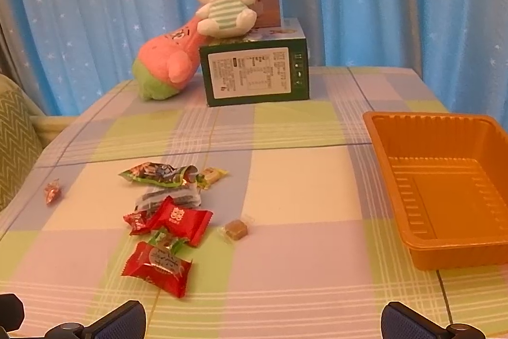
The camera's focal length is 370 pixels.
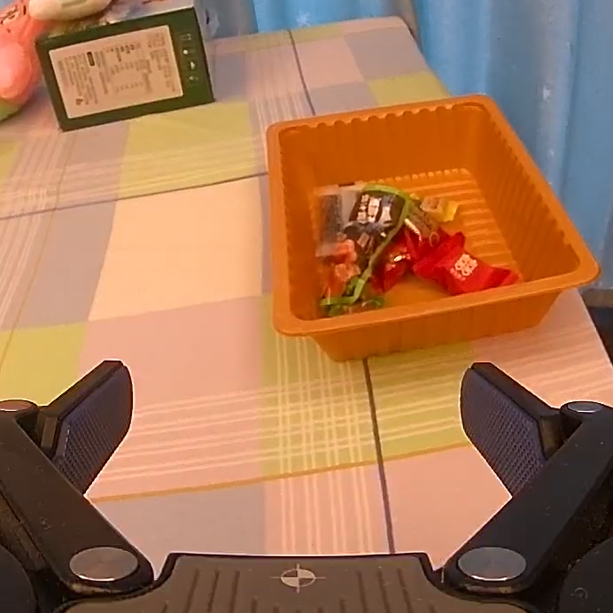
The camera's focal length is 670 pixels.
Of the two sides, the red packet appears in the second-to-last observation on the left.
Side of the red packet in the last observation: right.
